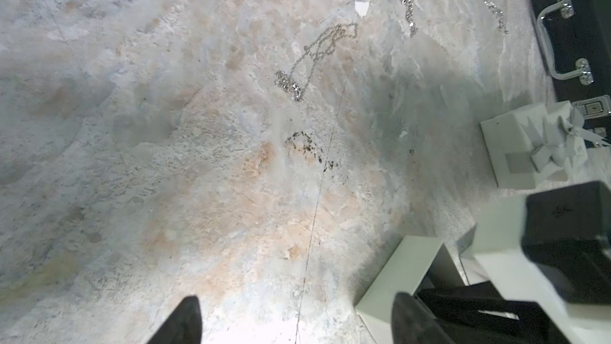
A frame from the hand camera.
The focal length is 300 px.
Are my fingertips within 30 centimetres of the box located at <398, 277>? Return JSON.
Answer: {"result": true}
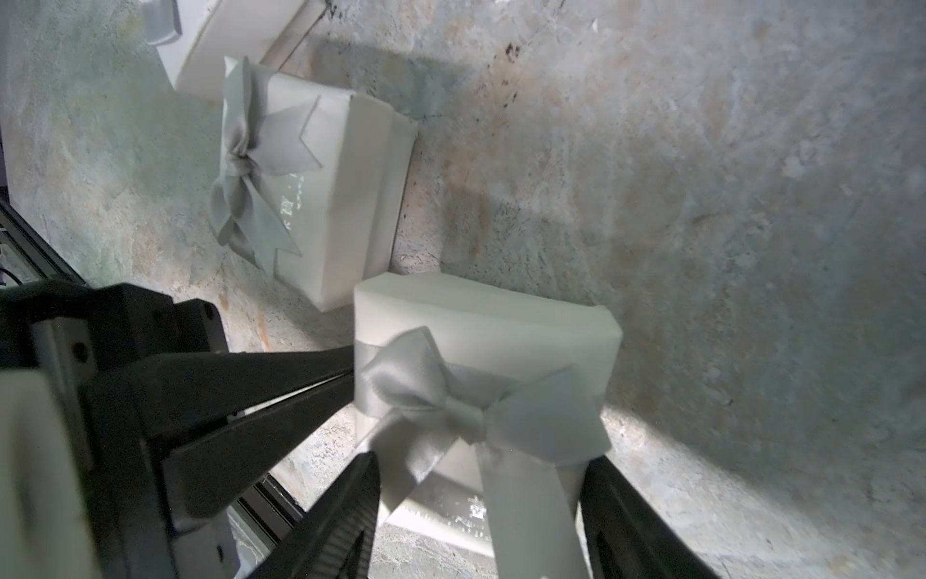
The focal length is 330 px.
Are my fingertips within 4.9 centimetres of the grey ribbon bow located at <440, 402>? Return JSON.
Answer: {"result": true}
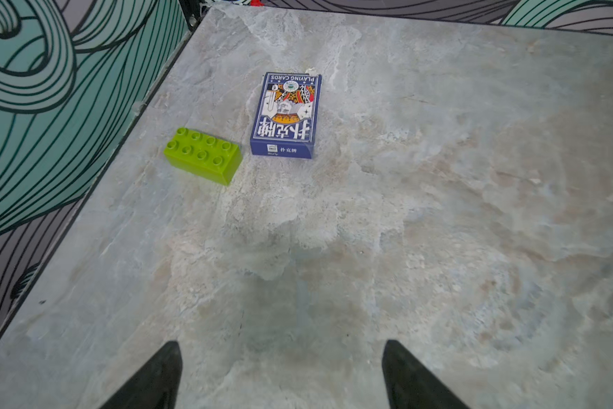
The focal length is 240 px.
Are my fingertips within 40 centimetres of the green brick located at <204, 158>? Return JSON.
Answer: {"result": true}
